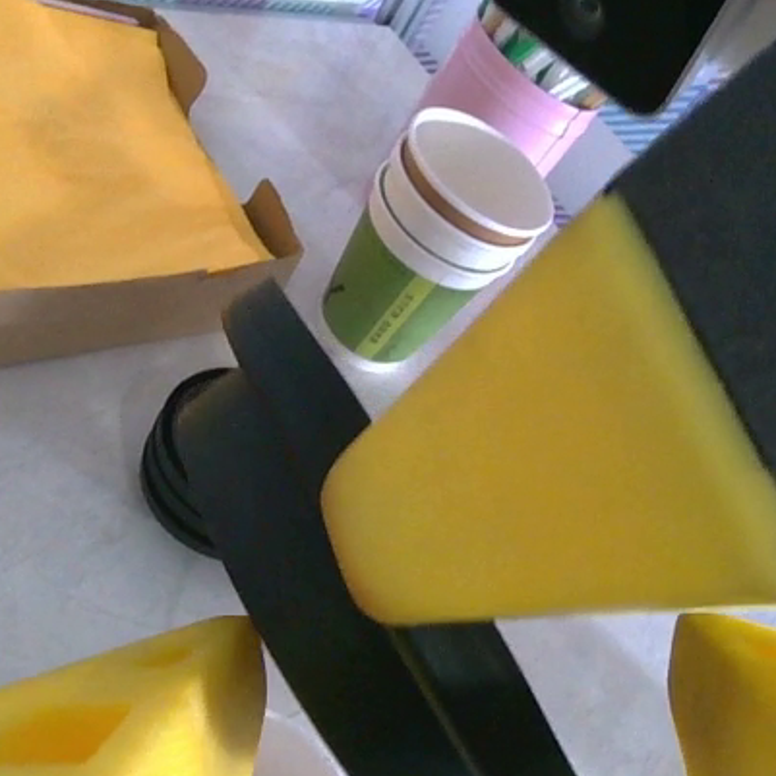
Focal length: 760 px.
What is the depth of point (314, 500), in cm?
8.0
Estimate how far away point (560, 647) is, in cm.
42.4
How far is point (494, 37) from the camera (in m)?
0.465
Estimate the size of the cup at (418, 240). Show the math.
Physical size ≈ 14.8 cm
Edges: (334, 334), (508, 142)
Size in pixels = √((508 − 334)² + (334 − 142)²) = 259 px
